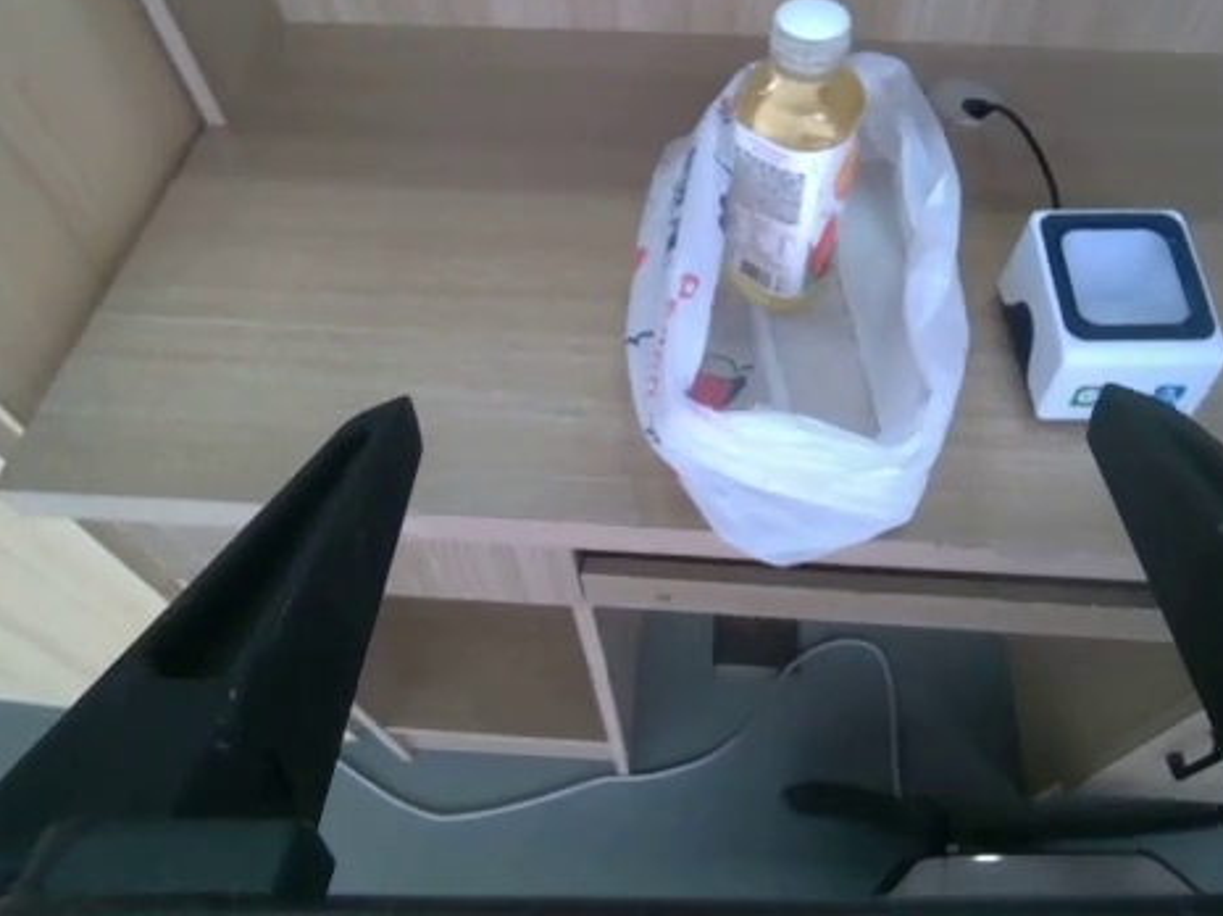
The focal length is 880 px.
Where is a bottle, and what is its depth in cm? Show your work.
Position in the image: (803, 90)
Opposite edges: (734, 146), (857, 160)
Span in pixels = √((857 − 734)² + (160 − 146)²) = 124 px
Physical span ≈ 6.5 cm
Depth = focal length × physical span ÷ span in pixels = 880 × 6.5 ÷ 124 = 46.1 cm
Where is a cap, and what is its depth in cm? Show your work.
Position in the image: (814, 19)
Opposite edges: (771, 35), (850, 35)
Span in pixels = 850 − 771 = 79 px
Physical span ≈ 3.7 cm
Depth = focal length × physical span ÷ span in pixels = 880 × 3.7 ÷ 79 = 41.2 cm
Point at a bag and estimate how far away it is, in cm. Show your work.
Position in the image: (785, 372)
Opposite edges: (630, 320), (960, 301)
Span in pixels = √((960 − 630)² + (320 − 301)²) = 331 px
Physical span ≈ 18.2 cm
Depth = focal length × physical span ÷ span in pixels = 880 × 18.2 ÷ 331 = 48.4 cm
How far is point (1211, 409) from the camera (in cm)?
50.1
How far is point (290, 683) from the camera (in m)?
0.089
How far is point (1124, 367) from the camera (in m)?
0.458
